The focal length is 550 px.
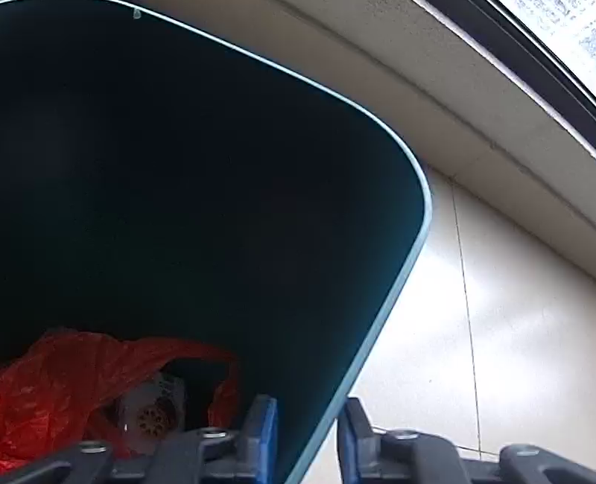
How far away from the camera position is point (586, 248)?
1.01m

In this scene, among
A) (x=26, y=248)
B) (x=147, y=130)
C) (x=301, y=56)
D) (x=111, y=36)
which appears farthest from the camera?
(x=301, y=56)

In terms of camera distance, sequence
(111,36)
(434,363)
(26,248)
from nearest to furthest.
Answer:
(111,36) < (26,248) < (434,363)

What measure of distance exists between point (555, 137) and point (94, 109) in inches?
30.43

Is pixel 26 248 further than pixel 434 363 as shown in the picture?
No

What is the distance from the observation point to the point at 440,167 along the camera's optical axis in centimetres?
86.9

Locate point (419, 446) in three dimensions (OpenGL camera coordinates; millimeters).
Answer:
(22, -37, -94)

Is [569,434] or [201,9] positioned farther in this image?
[569,434]

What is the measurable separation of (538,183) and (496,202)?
83 millimetres

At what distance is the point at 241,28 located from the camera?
690mm

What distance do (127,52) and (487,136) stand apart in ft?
2.35

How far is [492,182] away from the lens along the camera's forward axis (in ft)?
2.92

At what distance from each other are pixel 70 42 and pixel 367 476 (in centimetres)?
19.4

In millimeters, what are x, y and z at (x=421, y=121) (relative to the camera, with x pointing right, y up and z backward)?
(183, 183, -799)

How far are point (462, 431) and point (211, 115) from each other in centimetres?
54.0

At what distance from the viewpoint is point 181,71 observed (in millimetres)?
203

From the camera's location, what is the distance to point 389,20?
0.67 meters

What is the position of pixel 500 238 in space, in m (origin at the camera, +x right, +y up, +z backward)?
(0.341, 0.009, -0.891)

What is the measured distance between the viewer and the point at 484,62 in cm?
71.3

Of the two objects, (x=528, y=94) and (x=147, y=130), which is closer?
(x=147, y=130)

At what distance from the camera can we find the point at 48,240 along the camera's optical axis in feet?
0.86

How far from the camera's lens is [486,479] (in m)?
0.09

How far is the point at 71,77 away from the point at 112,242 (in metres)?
0.09
